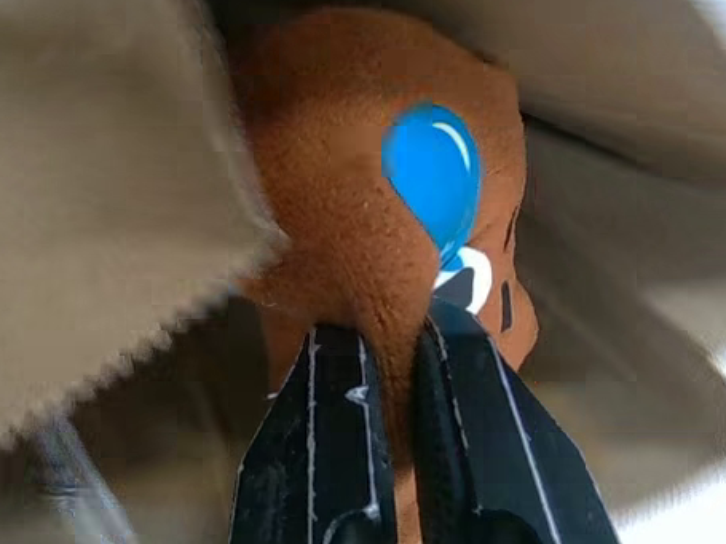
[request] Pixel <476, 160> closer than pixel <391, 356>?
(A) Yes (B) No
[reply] B
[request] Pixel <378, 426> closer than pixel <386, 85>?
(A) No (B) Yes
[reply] B
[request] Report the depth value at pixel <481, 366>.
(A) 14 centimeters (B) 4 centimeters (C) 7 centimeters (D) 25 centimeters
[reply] C
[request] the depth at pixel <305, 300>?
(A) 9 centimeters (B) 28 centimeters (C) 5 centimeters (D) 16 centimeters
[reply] A
